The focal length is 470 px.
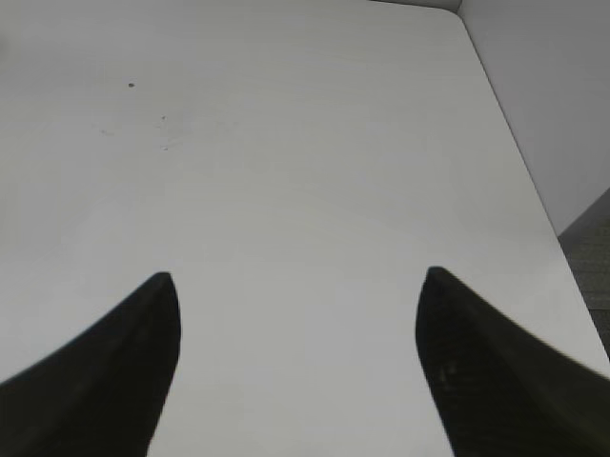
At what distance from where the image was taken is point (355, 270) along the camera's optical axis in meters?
0.375

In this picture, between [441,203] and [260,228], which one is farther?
[441,203]

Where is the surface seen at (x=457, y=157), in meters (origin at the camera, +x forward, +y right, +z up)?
(0.468, 0.151, 0.054)

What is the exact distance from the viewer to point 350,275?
1.219 feet

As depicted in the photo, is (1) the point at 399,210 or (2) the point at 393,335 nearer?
(2) the point at 393,335

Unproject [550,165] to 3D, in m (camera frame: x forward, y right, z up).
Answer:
(0.442, 0.228, 0.043)

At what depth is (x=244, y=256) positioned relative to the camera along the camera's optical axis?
0.368 meters

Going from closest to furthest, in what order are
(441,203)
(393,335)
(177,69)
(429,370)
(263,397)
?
(429,370) < (263,397) < (393,335) < (441,203) < (177,69)

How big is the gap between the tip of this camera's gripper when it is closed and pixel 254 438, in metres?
0.210

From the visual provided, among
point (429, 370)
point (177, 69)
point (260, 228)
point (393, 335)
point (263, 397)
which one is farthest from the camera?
point (177, 69)

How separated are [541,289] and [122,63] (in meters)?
0.448

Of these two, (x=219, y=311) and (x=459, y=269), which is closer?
(x=219, y=311)

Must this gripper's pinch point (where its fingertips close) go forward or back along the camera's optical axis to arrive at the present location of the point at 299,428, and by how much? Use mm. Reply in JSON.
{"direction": "forward", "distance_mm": 179}

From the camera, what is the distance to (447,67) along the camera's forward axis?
557mm

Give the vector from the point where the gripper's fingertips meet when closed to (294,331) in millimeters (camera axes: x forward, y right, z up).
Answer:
(216, -8, -62)

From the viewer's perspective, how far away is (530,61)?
1.575 ft

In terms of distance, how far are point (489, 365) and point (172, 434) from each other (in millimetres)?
258

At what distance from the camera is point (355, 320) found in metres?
0.350

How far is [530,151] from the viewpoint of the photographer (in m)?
0.472

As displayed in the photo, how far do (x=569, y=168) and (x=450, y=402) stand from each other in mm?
382

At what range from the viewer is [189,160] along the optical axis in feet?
1.371

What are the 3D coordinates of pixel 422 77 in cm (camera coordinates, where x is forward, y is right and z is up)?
(53.8, 13.2, 15.3)

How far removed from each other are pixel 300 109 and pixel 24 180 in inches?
10.03

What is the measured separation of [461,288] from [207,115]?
387 mm

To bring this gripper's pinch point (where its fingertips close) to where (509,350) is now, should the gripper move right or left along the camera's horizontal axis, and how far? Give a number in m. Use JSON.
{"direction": "right", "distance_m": 0.037}

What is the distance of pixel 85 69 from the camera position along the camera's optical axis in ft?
1.534

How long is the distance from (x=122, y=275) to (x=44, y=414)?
29.9cm
